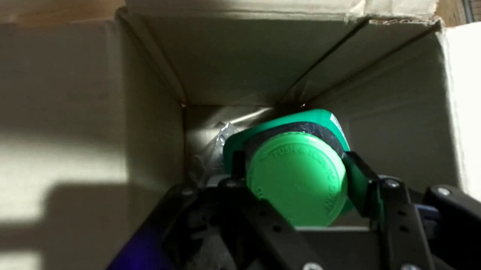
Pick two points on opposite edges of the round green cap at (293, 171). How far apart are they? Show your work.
Actual size ≈ 5.6 cm
Edge pixels: (261, 146), (341, 209)
Apparent size = √((341 - 261)² + (209 - 146)²) = 102 px
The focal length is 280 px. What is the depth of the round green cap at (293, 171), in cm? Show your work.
Distance from the camera = focal length · actual size / apparent size = 280 · 5.6 / 102 = 15.4 cm
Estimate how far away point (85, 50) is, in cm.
13.1
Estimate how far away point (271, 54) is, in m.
0.177
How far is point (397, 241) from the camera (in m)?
0.080
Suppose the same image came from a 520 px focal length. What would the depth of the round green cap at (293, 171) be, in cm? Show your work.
Distance from the camera = focal length · actual size / apparent size = 520 · 5.6 / 102 = 28.5 cm
